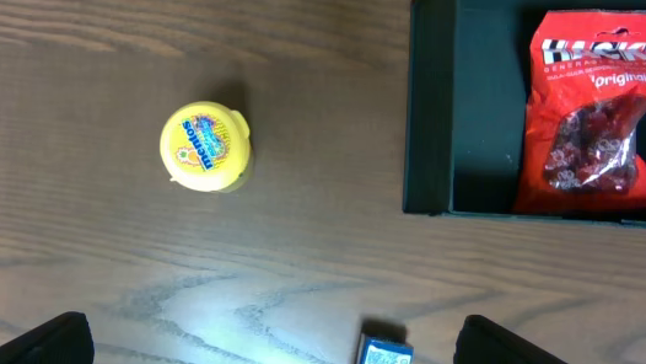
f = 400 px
Question: Pick left or right: which side of the hand is the snack bag at pixel (593,47) on in the photo?
1. left 2. right
Answer: 2

Question: For a robot that picked up the snack bag at pixel (593,47), which way would it carry it to reach the yellow round-lidded tub at pixel (206,146), left or right in the frame?
1. left 2. right
Answer: 1

Question: When the yellow round-lidded tub at pixel (206,146) is moved to the snack bag at pixel (593,47), is the motion up or down in the image?
1. up 2. down
Answer: 1

